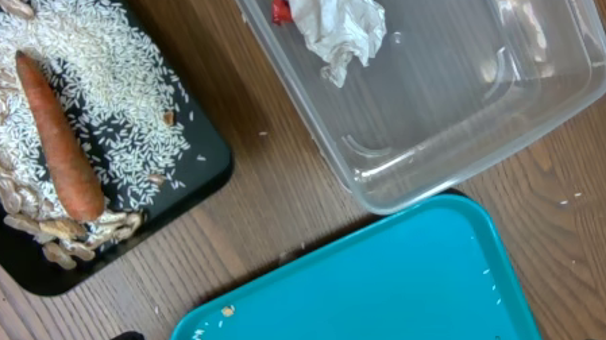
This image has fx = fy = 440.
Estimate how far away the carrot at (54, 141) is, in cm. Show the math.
Physical size ≈ 12.1 cm
Edge pixels: (16, 64), (93, 219)
Apparent size = √((93 − 16)² + (219 − 64)²) = 173 px
Distance = focal length × physical size ÷ apparent size = 440 × 12.1 ÷ 173 = 30.8 cm
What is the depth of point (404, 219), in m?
0.380
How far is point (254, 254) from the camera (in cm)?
37.0
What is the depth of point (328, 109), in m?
0.356
